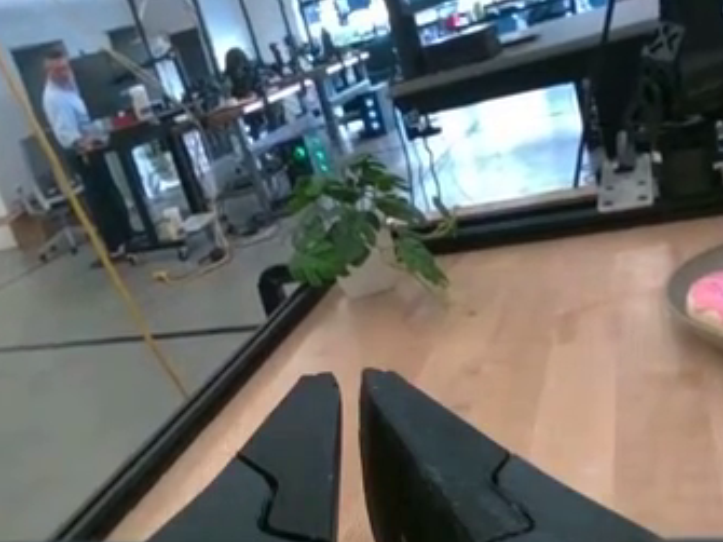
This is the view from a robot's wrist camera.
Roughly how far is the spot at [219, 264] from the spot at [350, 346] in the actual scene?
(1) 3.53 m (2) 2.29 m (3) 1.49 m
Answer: (1)
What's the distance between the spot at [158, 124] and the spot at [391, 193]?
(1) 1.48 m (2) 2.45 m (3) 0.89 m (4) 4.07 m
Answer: (4)
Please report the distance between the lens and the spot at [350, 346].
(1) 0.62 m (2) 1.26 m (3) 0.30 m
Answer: (1)
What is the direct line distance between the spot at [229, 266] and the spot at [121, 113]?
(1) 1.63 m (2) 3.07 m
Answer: (1)
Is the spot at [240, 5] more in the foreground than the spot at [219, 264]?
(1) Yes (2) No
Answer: (2)
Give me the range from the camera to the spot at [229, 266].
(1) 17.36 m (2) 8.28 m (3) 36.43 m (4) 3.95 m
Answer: (4)
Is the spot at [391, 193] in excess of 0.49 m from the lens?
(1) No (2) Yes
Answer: (2)
